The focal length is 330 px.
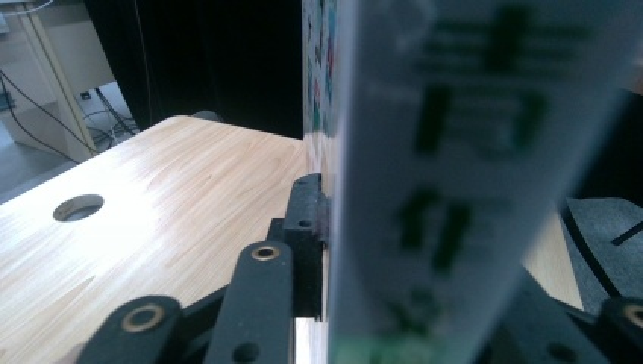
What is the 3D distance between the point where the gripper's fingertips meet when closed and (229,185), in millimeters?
327

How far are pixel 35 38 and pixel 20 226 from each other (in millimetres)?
1227

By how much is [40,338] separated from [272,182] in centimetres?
25.8

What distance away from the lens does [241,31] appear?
1365mm

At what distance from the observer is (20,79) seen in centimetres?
117.3

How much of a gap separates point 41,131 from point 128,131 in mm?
373

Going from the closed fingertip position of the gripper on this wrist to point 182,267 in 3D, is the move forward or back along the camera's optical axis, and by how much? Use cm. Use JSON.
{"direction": "forward", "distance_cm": 19.3}

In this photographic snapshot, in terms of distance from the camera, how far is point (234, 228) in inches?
13.83

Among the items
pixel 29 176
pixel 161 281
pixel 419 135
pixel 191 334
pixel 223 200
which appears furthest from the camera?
pixel 29 176

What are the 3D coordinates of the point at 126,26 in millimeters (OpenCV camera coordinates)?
(-724, -576, 1210)

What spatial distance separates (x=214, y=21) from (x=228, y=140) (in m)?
1.119

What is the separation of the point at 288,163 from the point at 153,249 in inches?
8.06

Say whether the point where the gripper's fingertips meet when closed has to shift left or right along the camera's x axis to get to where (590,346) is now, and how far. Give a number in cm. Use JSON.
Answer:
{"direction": "right", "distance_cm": 3.1}

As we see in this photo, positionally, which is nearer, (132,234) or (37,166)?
(132,234)

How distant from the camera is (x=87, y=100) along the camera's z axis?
1.710m

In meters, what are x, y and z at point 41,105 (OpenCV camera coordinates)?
(-1.081, -0.293, 1.257)

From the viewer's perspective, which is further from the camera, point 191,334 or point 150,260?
point 150,260

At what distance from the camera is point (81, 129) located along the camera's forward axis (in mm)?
1416

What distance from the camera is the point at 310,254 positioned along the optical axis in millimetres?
84

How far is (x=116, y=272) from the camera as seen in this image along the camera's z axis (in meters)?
0.300

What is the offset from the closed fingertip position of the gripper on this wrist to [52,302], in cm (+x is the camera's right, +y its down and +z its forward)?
(-23.7, 9.5, 16.1)

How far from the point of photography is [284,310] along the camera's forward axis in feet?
0.192

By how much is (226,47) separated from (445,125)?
1576 mm

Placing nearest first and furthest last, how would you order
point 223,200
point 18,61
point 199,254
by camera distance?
point 199,254
point 223,200
point 18,61

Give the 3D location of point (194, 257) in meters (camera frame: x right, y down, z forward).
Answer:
(-0.123, 0.074, 0.317)

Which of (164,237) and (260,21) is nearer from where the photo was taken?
(164,237)

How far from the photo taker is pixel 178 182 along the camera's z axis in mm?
416
